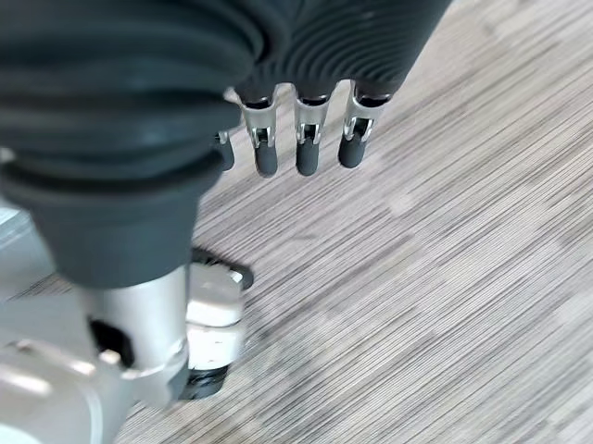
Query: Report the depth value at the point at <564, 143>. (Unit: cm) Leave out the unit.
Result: 60.2
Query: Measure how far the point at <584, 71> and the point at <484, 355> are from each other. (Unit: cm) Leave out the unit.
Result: 65.2
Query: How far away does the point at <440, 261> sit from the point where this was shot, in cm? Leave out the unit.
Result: 58.9
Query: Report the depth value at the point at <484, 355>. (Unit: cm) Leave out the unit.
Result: 56.8
